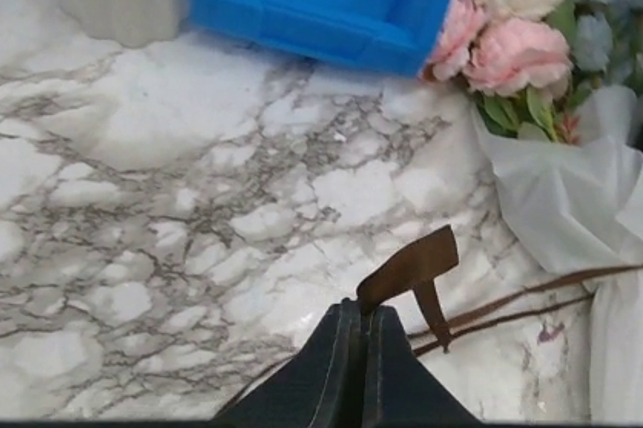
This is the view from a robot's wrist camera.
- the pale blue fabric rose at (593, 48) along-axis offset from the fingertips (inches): 12.4
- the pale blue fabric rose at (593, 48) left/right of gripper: right
